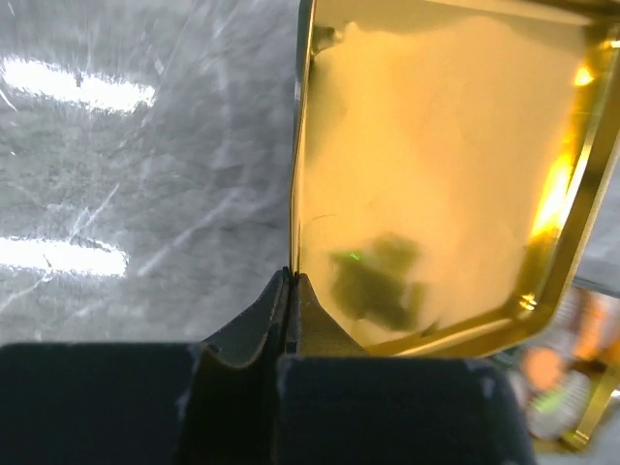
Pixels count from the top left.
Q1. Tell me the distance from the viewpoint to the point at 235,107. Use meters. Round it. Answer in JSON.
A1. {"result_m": 0.23}

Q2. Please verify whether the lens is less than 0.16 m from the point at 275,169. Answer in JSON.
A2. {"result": false}

